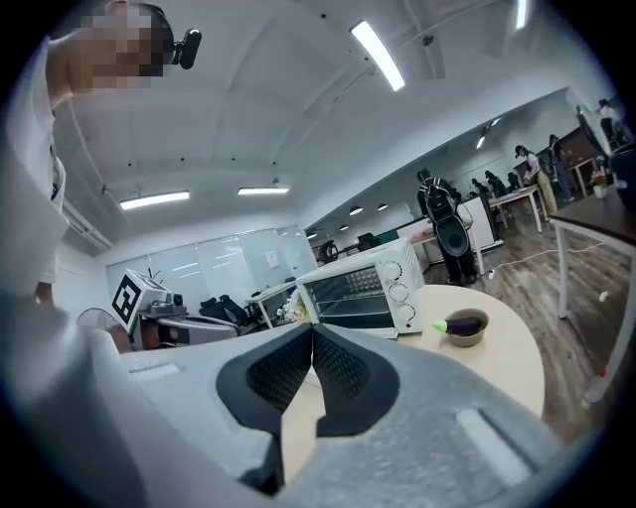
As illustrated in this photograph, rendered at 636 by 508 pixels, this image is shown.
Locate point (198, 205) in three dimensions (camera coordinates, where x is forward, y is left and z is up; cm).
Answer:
(336.1, 308.9, 123.5)

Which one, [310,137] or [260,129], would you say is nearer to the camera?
[260,129]

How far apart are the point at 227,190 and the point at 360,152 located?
3555 millimetres

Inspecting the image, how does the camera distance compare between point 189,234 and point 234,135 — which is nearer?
point 234,135

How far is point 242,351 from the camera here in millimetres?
64

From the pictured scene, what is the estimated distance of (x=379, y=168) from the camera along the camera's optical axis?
3032 mm

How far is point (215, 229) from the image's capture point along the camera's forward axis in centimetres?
352.0

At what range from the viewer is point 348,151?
10.714 feet

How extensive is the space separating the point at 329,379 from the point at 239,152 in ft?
13.058

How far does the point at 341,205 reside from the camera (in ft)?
13.491

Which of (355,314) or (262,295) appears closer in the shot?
(355,314)

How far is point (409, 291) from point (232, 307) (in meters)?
3.447

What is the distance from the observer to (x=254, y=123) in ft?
7.509

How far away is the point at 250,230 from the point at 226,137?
8.162 ft

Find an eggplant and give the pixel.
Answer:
[457, 322]

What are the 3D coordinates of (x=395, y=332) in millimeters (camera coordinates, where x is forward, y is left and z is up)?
(374, -236, -236)

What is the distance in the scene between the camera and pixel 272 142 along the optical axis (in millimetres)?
2932

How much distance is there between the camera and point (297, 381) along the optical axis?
0.277ft

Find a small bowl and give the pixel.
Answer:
(469, 338)
